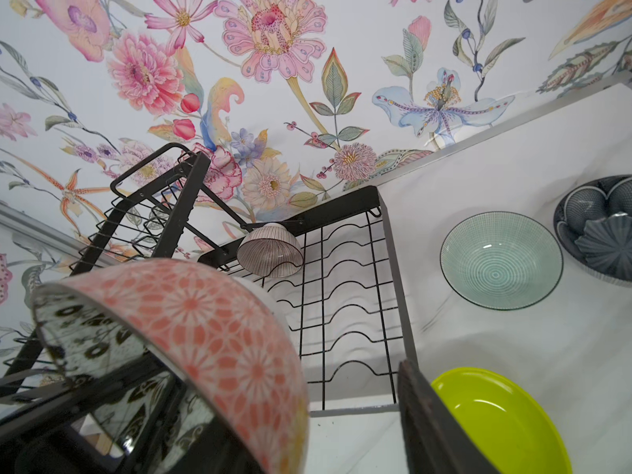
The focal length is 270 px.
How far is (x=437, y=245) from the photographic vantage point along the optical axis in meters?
0.385

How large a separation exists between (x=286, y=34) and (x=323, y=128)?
0.494 ft

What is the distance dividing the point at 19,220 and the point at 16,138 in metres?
0.231

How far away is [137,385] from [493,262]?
35.5 centimetres

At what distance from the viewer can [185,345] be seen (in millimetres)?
68

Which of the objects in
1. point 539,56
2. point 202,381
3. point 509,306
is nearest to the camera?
point 202,381

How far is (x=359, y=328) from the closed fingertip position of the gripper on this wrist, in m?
0.282

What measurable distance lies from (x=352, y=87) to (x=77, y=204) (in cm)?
65.7

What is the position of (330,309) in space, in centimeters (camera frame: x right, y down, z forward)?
(2.3, 10.1, 40.2)

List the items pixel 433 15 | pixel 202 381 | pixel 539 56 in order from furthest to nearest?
pixel 539 56 → pixel 433 15 → pixel 202 381

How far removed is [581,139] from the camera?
1.144 feet

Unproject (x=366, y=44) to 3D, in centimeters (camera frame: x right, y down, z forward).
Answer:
(7.8, -27.2, 38.6)

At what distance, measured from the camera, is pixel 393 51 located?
39.2 cm

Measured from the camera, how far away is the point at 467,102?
0.447 m

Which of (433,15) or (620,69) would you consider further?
(620,69)

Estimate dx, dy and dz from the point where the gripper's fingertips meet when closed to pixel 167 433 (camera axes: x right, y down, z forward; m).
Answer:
(-0.076, 0.043, 0.042)

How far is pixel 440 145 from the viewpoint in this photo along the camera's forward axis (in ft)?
1.628

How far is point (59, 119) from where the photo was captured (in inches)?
18.97

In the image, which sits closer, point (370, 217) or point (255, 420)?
point (255, 420)

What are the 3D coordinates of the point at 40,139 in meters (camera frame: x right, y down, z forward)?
(-0.506, -0.170, 0.510)

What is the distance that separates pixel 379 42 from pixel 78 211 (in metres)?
0.734

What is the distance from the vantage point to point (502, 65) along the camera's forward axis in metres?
0.399

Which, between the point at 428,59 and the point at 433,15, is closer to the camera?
the point at 433,15

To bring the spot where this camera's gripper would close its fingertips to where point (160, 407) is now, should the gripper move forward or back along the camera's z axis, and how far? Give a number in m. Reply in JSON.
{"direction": "forward", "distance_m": 0.042}

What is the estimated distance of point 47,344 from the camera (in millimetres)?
115

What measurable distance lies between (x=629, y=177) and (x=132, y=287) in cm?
41.4

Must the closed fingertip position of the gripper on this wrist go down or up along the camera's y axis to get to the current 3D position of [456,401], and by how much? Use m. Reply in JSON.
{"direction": "down", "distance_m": 0.111}
